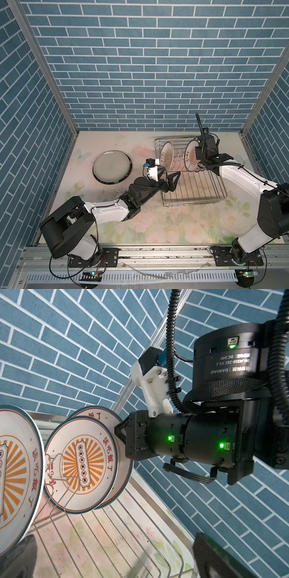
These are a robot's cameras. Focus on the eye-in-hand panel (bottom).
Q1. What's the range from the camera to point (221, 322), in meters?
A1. 0.648 meters, roughly.

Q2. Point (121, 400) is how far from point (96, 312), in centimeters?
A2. Best guess: 34.8 centimeters.

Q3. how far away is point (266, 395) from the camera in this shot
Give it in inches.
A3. 6.1 inches or so.

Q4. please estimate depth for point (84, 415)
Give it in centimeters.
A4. Point (84, 415) sits about 31.8 centimeters away.

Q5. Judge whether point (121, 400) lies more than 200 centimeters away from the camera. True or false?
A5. False

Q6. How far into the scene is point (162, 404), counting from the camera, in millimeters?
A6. Somewhere near 234 millimeters.

